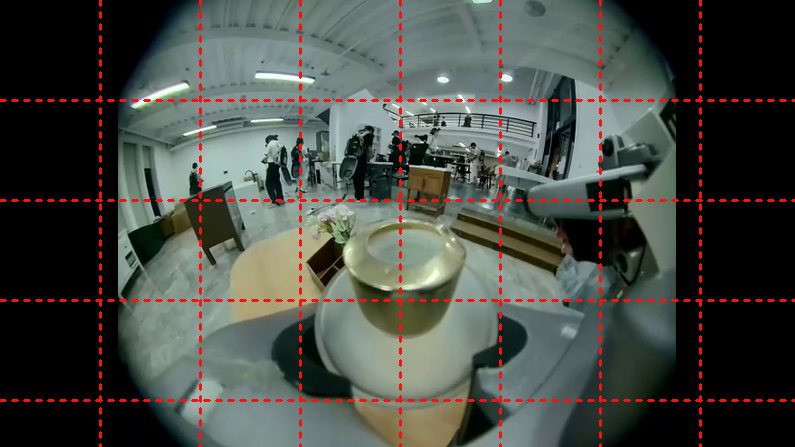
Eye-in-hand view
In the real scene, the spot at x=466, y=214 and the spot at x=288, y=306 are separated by 205cm, point to point.
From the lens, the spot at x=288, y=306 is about 29cm away.
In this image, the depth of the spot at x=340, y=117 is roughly 303cm.
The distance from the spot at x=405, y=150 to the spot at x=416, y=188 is 149cm.
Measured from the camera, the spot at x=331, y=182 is 360cm away.
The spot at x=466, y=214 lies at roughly 183cm from the camera.
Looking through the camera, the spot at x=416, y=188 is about 207cm away.
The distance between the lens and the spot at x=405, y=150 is 298cm.
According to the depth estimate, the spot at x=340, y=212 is 41cm from the camera.
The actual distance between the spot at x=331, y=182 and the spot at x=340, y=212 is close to 378cm.
